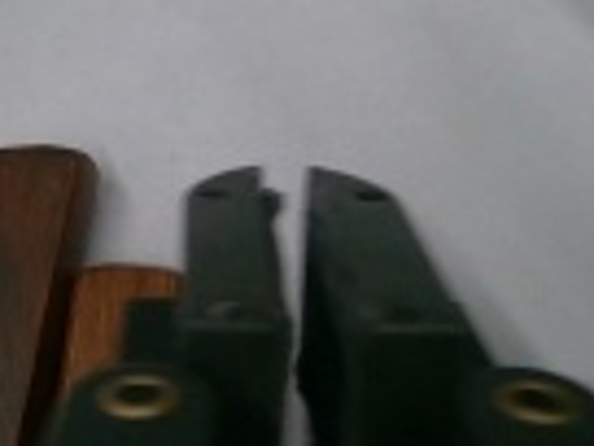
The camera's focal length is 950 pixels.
Tell me if pixel (107,325) is nearer to the camera than 6 centimeters.

Nope.

I'd like the distance from the camera to pixel (89,277). Give it in centimetres.

The estimated depth of pixel (89,277) from the camera is 10.7 centimeters.

Which is at less depth: pixel (203,28) or pixel (67,295)?

Of pixel (203,28) and pixel (67,295), the camera is closer to pixel (67,295).

what is distance of pixel (504,404) to the camera
Give it in centimetres.

Along the camera's viewing axis, pixel (504,404) is 7.1 centimeters out.

pixel (37,233) or pixel (242,290) nearer to camera

Between pixel (37,233) and pixel (242,290), the one that comes first in depth is pixel (242,290).

How distant is pixel (107,325) from pixel (203,28) (centimetres)?

The vector from pixel (203,28) to pixel (107,325) has a length of 6.7 centimeters.

